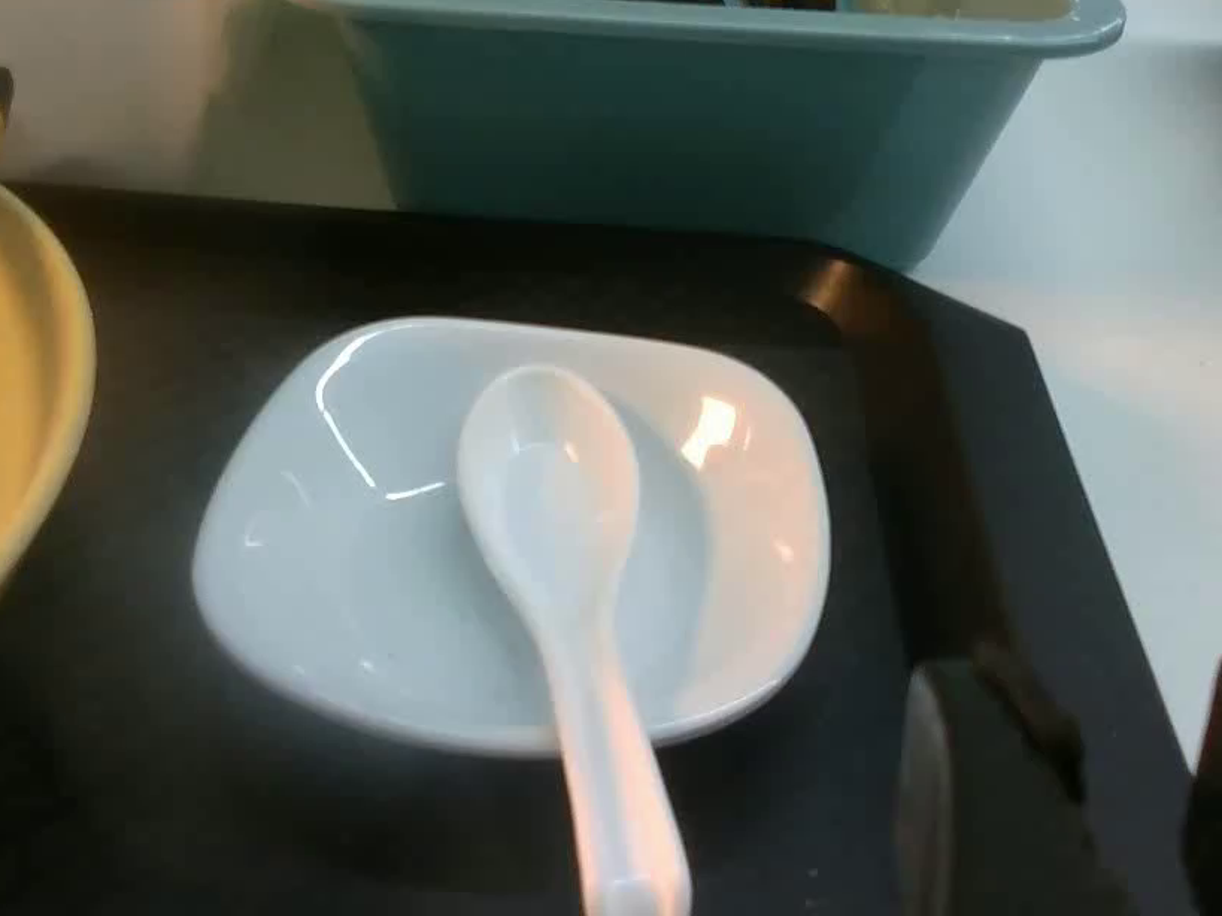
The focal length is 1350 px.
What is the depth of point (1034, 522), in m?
0.31
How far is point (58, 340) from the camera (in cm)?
24.9
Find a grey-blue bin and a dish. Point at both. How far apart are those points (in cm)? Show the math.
Grey-blue bin: at (788, 123), depth ≈ 39.9 cm
Dish: at (357, 612), depth ≈ 27.8 cm
Offset across the image ≈ 16.4 cm
Depth offset = 39.9 - 27.8 = 12.1 cm
Distance = √(offset across the image² + depth offset²) = √(16.4² + 12.1²) = 20.4 cm
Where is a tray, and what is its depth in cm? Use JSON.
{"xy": [105, 779], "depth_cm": 26.7}
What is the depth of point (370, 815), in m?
0.26
